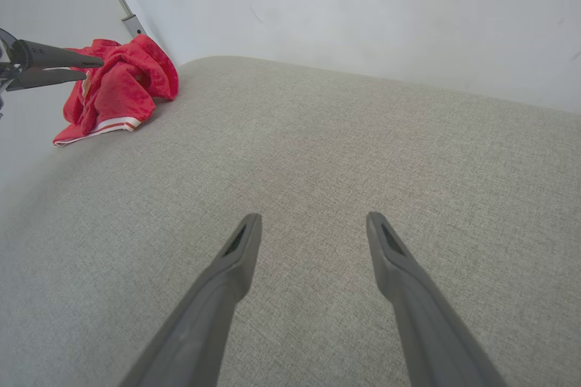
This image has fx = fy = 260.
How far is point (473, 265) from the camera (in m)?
0.147
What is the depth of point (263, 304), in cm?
15.3
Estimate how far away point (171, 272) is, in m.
0.178
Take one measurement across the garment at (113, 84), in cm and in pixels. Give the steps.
True size ≈ 15.4 cm
Endpoints: (70, 94), (176, 71)
Apparent size = √((176 - 70)² + (94 - 71)²) = 108 px
